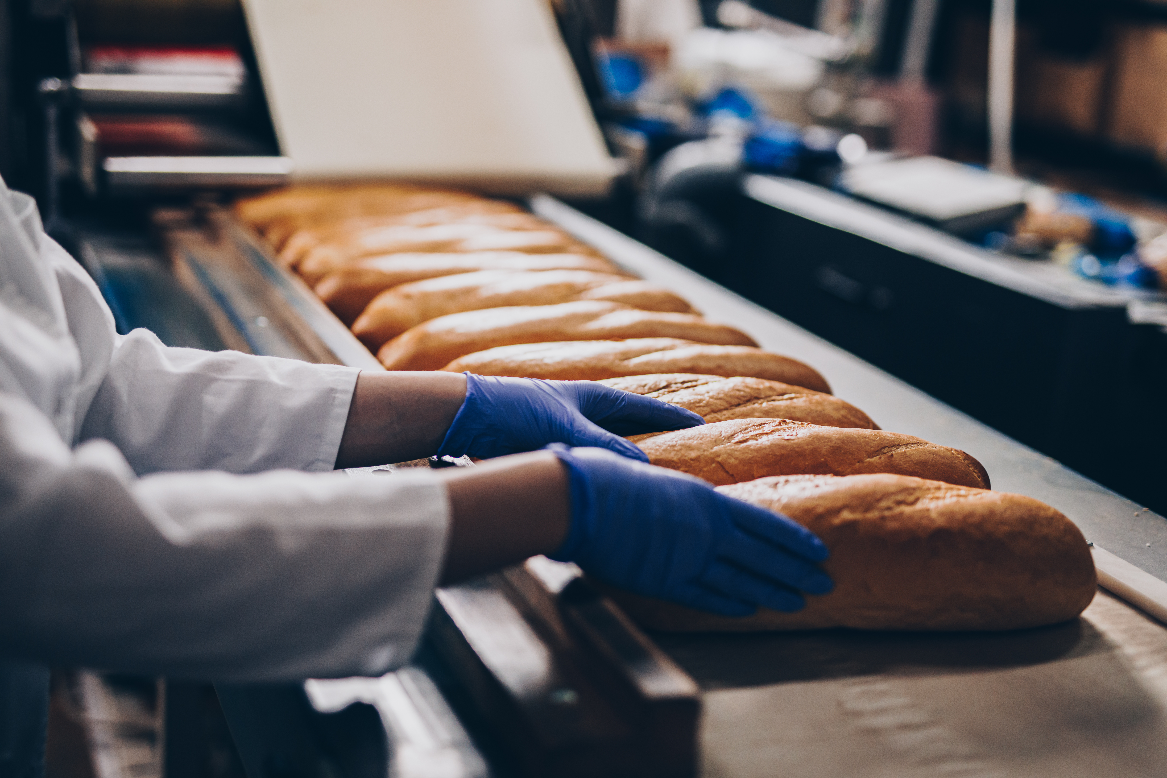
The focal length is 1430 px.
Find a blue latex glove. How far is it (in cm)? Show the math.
Pixel: (684, 539)
Endpoints: (572, 499), (831, 588)
Apparent size = sqrt((831 - 572)**2 + (588 - 499)**2) = 274 px
Real size ~ 17.8 cm
Depth = focal length * real size / apparent size = 1430 * 17.8 / 274 = 92.9 cm
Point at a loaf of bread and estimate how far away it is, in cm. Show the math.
Pixel: (911, 559)
Endpoints: (614, 594), (1087, 555)
Apparent size = sqrt((1087 - 614)**2 + (594 - 555)**2) = 475 px
Real size ~ 33.2 cm
Depth = focal length * real size / apparent size = 1430 * 33.2 / 475 = 99.9 cm
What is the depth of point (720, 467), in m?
1.084
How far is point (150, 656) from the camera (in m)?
0.826
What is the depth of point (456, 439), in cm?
110.0
